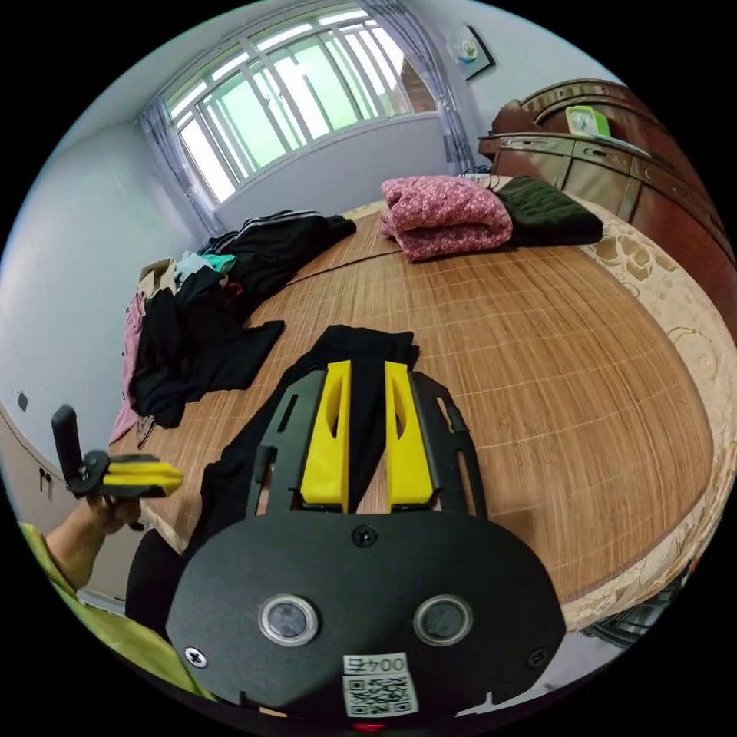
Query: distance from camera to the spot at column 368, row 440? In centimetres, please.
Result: The spot at column 368, row 440 sits about 27.6 centimetres away.
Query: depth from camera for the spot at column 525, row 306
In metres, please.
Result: Somewhere near 0.326 metres.
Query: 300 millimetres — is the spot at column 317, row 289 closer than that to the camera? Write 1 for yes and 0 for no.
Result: 0
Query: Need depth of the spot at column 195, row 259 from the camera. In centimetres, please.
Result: That's 62.7 centimetres.
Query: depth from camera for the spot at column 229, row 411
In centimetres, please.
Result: Depth: 42.5 centimetres.
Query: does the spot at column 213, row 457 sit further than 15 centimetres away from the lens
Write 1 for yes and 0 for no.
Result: 1
